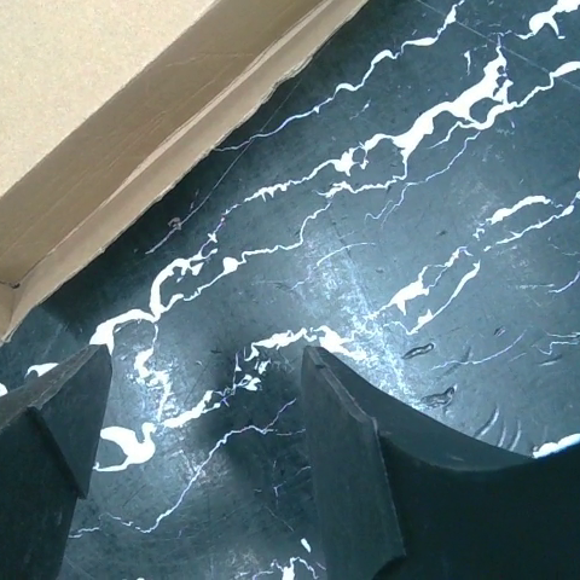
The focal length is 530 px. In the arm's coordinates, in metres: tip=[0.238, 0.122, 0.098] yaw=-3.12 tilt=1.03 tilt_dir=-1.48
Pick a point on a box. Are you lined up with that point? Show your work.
Box: pixel (16, 117)
Where the gripper would land if lowered straight down: (231, 364)
Gap right in the image: about -0.072 m
Gap up in the image: about 0.089 m
Image right, in the arm's axes = (cos(yaw), sin(yaw)) = (cos(-3.12), sin(-3.12)) = (-1.000, -0.022)
Image up, in the arm's axes = (-sin(yaw), cos(yaw)) = (0.022, -1.000)
Move = gap right * image right + gap up * image up = -0.072 * (-1.000, -0.022) + 0.089 * (0.022, -1.000) = (0.074, -0.087) m
Goal = tip + move = (0.238, 0.122) + (0.074, -0.087) = (0.312, 0.035) m
Length of the move = sqrt(0.074^2 + (-0.087)^2) = 0.114 m
Lined up (within 0.02 m)? 0.114 >= 0.02, so no
